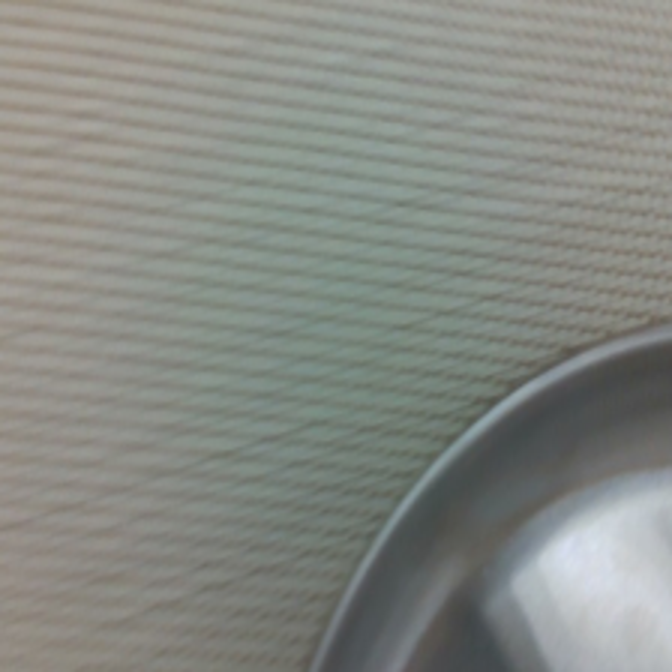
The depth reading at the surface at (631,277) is 13.3 centimetres.
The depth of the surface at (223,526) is 12.5 centimetres.
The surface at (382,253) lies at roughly 13.0 centimetres from the camera.
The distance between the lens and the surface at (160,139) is 12.7 centimetres.
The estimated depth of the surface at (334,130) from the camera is 13.0 centimetres.
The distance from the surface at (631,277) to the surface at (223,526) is 7.8 centimetres.
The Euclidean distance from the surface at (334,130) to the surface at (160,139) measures 3.0 centimetres.
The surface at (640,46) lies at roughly 13.6 centimetres from the camera.
